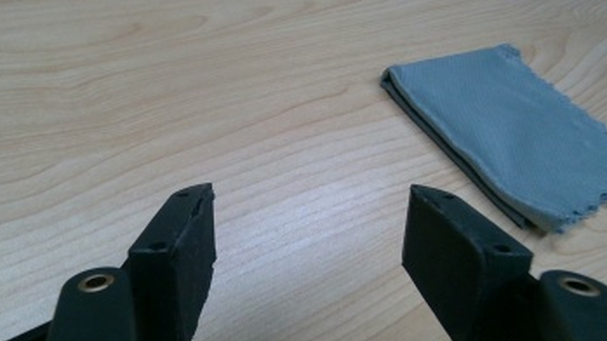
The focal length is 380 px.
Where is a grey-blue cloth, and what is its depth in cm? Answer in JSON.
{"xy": [540, 155], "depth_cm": 21.0}
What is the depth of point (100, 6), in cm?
23.5
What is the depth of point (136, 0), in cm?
24.5
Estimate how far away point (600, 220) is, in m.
0.189
